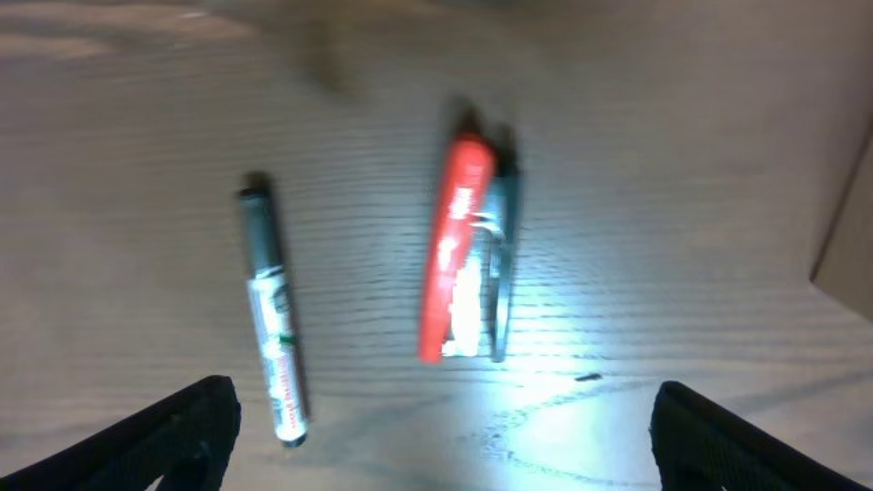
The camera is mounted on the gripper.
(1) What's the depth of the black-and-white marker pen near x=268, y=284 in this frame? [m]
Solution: Depth: 0.196 m.
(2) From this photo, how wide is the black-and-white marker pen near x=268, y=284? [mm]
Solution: Looks like 16 mm.
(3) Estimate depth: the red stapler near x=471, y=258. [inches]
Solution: Somewhere near 7.3 in.
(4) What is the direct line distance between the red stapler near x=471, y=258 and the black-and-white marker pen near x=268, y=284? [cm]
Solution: My estimate is 9.0 cm.
